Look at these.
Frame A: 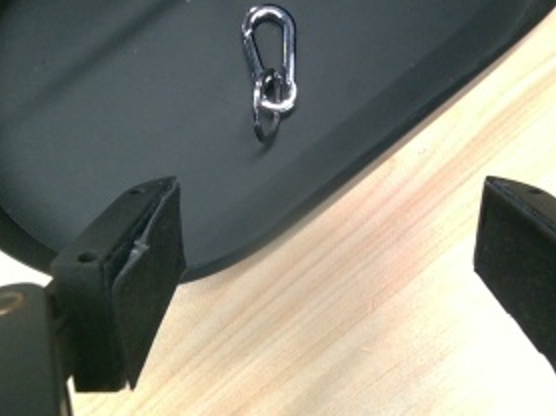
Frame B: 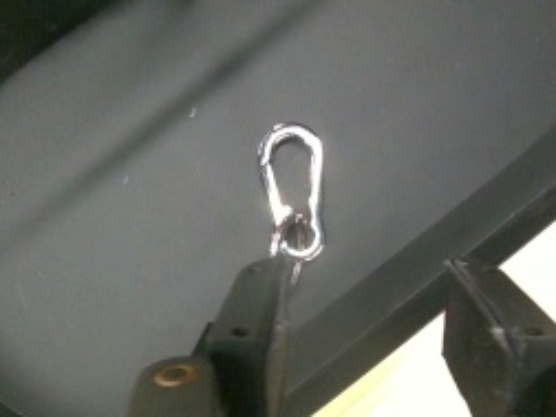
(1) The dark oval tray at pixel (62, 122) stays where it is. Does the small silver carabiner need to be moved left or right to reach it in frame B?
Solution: left
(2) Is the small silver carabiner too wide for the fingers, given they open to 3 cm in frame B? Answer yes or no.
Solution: no
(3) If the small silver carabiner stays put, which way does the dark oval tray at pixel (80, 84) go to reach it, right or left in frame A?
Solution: right
